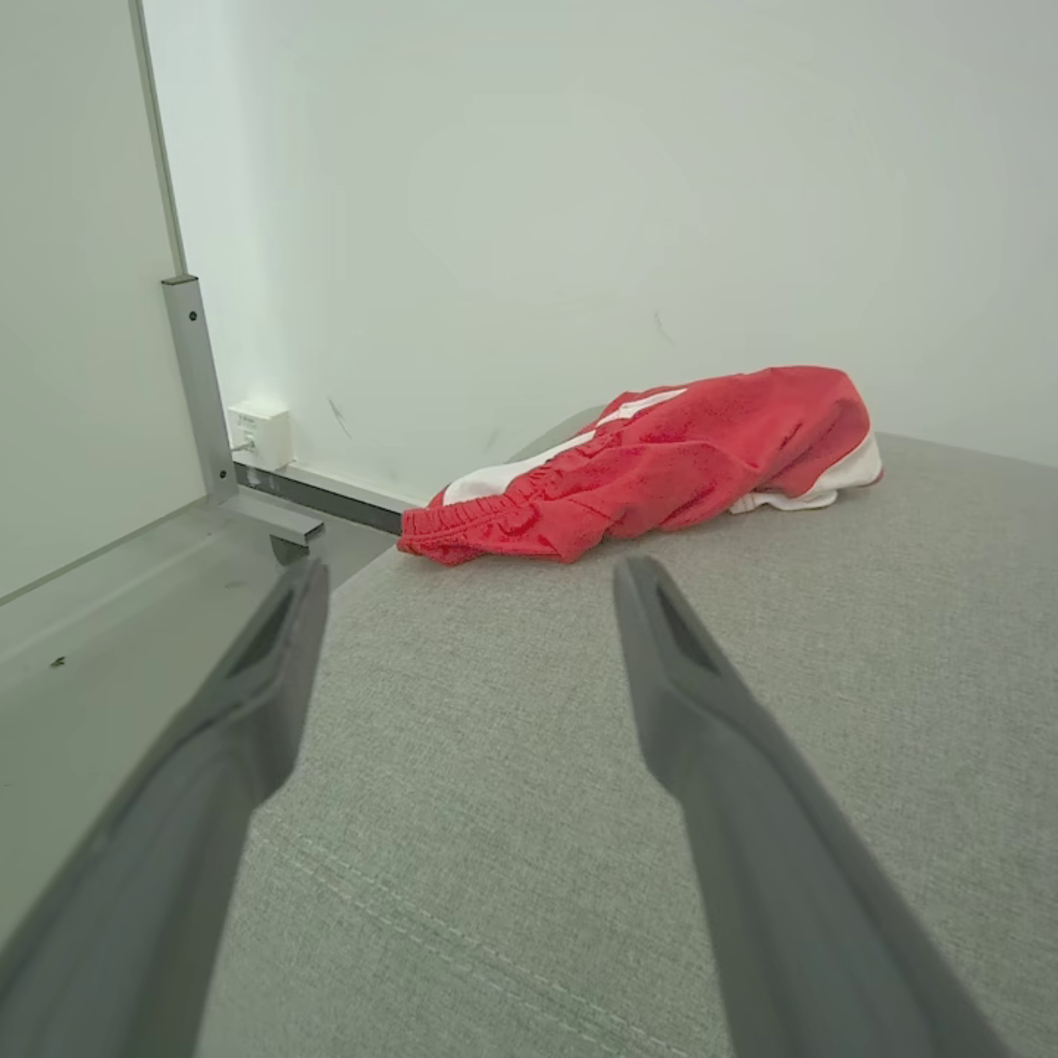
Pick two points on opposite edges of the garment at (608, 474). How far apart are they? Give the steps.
Real span ≈ 25.6 cm
Opposite edges: (404, 519), (867, 419)
Apparent span = √((867 − 404)² + (519 − 419)²) = 474 px
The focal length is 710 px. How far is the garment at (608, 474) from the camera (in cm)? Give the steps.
Depth = focal length × real span / apparent span = 710 × 25.6 / 474 = 38.3 cm
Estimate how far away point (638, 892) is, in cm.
23.3
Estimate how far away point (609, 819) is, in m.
0.254
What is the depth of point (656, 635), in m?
0.095
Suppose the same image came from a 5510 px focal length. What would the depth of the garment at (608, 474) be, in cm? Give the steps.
Depth = focal length × real span / apparent span = 5510 × 25.6 / 474 = 297.6 cm
